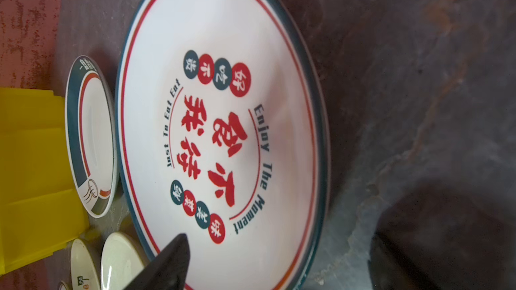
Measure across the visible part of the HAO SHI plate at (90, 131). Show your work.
Real span ≈ 17.8 cm
Edge pixels: (85, 56), (96, 217)
Span in the image = √((96 − 85)² + (217 − 56)²) = 161 px
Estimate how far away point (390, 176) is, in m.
0.091
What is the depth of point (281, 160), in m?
0.116
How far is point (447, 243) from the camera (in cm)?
8.1
